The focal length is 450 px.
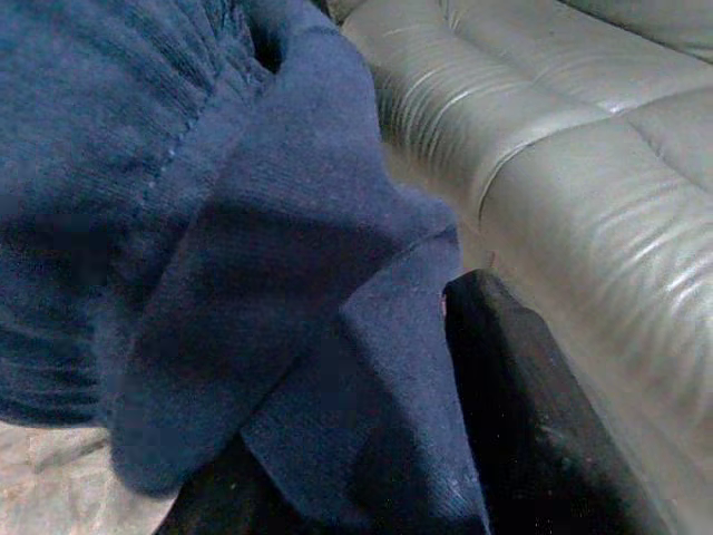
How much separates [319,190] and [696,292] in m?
0.553

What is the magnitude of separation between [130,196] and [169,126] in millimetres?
12

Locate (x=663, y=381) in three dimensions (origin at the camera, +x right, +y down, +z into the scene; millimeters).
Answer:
(332, 129, 488)

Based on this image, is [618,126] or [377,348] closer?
[377,348]

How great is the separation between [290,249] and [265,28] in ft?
0.155

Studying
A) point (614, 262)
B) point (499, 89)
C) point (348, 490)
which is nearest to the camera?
point (348, 490)

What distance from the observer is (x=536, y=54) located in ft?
2.701

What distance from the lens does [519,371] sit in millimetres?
64

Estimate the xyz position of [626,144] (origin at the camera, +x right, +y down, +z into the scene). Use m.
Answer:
(0.381, -0.168, 0.636)

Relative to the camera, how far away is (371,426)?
61mm

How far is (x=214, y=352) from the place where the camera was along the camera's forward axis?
0.059 metres

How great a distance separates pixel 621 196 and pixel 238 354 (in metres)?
0.621

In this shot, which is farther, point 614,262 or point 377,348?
point 614,262

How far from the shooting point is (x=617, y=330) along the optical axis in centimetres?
52.6

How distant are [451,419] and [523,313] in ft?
0.077

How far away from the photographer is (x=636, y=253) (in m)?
0.522

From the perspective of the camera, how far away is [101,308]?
68mm

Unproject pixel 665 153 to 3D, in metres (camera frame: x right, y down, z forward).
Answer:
(0.432, -0.154, 0.630)

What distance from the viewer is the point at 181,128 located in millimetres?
66

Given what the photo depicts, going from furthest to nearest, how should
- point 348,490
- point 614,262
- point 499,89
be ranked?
1. point 499,89
2. point 614,262
3. point 348,490

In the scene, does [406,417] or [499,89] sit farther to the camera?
[499,89]

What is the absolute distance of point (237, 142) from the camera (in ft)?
0.211

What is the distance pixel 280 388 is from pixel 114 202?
35 millimetres
